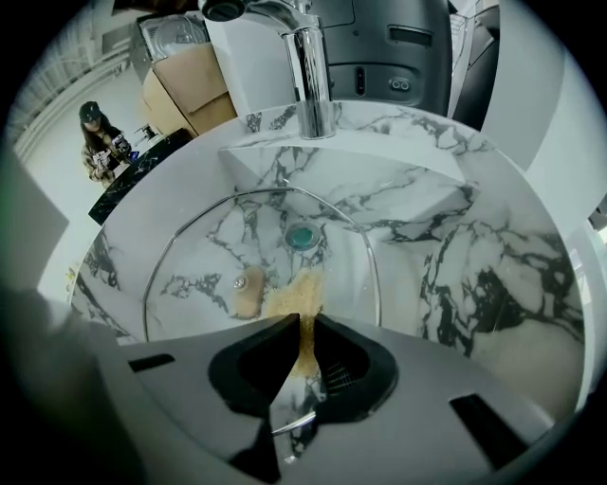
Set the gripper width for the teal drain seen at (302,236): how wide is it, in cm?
5.8 centimeters

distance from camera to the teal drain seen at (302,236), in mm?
238 millimeters

